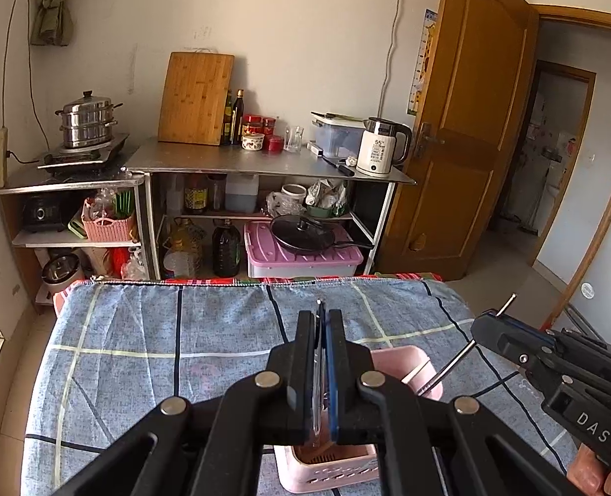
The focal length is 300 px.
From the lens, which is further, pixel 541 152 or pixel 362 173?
pixel 541 152

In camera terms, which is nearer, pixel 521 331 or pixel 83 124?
pixel 521 331

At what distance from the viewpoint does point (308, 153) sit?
142.7 cm

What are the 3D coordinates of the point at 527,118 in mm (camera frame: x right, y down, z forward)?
(2441, -1423, 2451)

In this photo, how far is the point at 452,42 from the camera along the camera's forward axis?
41.48 inches

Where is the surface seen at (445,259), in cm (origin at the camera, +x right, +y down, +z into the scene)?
(90.5, 8.1, 182.1)

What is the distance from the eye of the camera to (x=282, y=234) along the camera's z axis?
1347mm

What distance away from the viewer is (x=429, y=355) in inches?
17.90

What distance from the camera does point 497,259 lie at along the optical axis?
7.863 ft

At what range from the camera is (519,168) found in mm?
2795

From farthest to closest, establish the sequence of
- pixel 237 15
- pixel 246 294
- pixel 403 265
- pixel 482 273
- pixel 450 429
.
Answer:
pixel 482 273 > pixel 403 265 > pixel 237 15 > pixel 246 294 > pixel 450 429

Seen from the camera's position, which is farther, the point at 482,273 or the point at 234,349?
the point at 482,273

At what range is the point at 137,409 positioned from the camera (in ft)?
0.975

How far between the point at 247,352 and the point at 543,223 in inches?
165.97

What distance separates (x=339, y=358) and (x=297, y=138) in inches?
55.85

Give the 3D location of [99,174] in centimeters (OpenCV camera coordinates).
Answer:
(-76.7, -26.5, 91.2)

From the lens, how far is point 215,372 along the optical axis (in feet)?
1.238

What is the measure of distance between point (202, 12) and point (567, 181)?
301.4 centimetres

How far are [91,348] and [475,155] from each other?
1.793 metres

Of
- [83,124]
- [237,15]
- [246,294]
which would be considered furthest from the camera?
[237,15]

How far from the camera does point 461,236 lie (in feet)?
5.765

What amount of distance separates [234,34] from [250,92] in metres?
0.317

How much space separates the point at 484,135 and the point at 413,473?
1.775m
